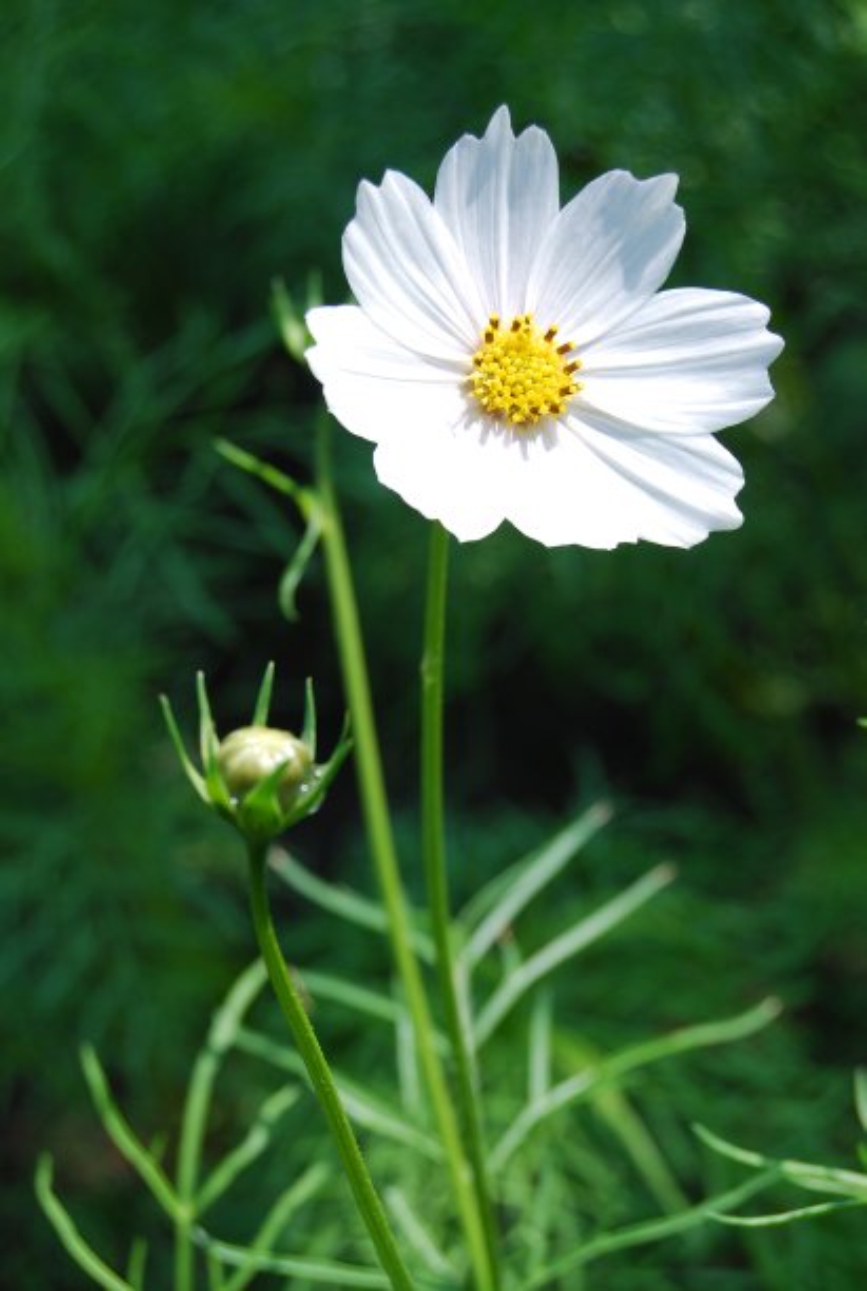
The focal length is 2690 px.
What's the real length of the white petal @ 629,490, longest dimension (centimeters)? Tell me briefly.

That's around 3.2 cm.

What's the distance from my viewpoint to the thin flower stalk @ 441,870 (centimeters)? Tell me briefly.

About 37.8 cm from the camera.

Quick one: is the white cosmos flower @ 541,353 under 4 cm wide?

no

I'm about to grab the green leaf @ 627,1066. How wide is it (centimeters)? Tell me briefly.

0.4 cm, roughly.

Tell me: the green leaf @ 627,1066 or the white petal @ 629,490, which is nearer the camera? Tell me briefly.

The white petal is closest.

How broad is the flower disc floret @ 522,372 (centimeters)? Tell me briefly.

I'd put it at 1.6 cm.

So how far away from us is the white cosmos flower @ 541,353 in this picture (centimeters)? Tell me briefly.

Around 39.5 cm.

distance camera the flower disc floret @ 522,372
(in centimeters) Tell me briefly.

39.8 cm or so.

